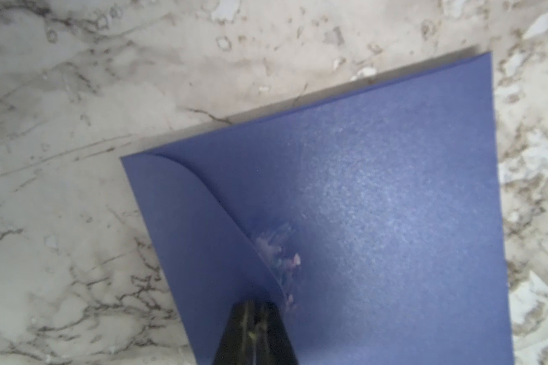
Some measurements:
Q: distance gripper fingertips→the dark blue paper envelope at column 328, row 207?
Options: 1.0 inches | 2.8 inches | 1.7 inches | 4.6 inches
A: 1.7 inches
